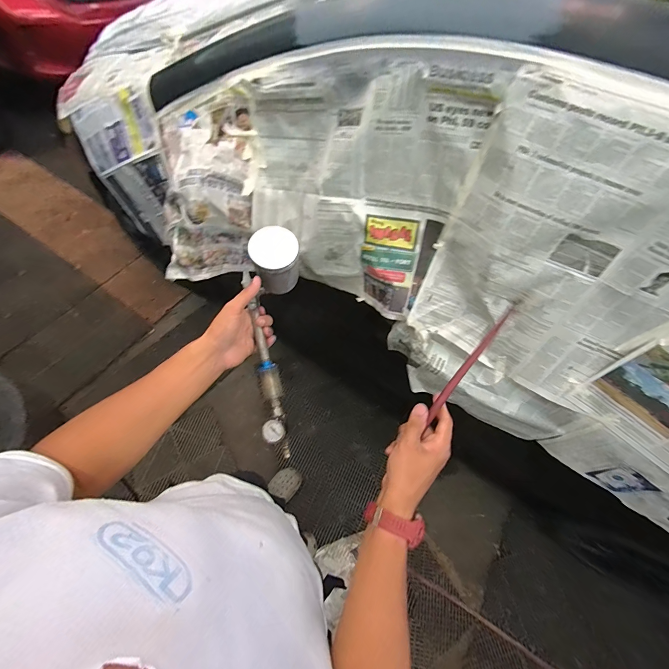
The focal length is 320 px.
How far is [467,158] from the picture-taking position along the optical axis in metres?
0.603

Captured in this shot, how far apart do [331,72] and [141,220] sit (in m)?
1.132

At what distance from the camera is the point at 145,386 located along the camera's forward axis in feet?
1.430

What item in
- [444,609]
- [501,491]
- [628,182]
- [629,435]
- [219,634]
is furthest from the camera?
[501,491]

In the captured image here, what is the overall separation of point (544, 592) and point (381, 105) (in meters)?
1.831

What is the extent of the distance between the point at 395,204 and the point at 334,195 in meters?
0.141

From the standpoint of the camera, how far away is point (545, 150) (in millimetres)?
526

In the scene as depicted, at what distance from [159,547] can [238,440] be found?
4.262 feet

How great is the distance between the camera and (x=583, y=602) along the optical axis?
4.129ft

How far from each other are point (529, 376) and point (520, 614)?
121.4 centimetres

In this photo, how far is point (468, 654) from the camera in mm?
1203

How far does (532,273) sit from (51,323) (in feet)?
6.943

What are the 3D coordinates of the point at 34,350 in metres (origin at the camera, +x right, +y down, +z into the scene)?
(-1.441, 0.078, 1.531)

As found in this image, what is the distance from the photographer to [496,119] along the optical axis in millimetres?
548

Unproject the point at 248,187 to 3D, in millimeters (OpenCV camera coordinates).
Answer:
(-222, -380, 827)

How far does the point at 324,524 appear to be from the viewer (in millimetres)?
1362

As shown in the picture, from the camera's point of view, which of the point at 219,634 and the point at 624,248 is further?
the point at 624,248

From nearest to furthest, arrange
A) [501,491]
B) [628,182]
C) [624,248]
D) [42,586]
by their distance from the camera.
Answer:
[42,586] → [628,182] → [624,248] → [501,491]

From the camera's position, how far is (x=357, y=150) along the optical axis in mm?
666

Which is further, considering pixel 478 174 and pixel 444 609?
pixel 444 609

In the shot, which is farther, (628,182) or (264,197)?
(264,197)

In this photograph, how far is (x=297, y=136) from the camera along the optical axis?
0.748m

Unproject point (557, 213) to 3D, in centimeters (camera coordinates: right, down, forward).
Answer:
(39.1, -21.2, 56.0)
